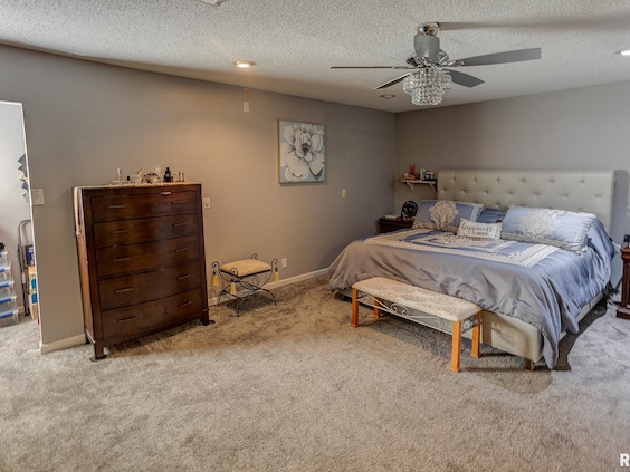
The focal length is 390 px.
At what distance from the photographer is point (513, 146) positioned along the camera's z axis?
4.79 metres

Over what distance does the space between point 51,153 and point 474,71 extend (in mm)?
3613

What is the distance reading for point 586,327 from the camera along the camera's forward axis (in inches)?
136

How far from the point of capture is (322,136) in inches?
196

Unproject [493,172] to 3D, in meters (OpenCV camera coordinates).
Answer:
(2.24, -0.80, 4.89)

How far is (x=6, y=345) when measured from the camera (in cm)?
327

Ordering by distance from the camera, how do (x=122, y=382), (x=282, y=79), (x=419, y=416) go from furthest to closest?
(x=282, y=79) > (x=122, y=382) > (x=419, y=416)

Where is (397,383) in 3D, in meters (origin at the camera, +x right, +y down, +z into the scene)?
(0.55, 0.99, 2.63)

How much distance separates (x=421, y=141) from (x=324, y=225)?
1.98m

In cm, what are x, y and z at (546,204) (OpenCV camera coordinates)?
(267, -36, 447)

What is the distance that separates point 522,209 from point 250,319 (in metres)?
3.08

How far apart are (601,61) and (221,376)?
3890 millimetres

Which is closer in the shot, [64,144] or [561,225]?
[64,144]

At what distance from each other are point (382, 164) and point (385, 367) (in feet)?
12.2

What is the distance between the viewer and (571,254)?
3.44 metres

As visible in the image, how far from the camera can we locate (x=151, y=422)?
2268 mm

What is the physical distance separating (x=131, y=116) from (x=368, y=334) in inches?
110

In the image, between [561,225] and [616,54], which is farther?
[561,225]

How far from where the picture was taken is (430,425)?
2199 millimetres

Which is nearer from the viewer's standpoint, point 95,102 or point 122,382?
point 122,382

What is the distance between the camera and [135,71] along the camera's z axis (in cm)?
340

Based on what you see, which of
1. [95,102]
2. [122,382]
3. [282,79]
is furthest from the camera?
[282,79]

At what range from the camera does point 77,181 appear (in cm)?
318
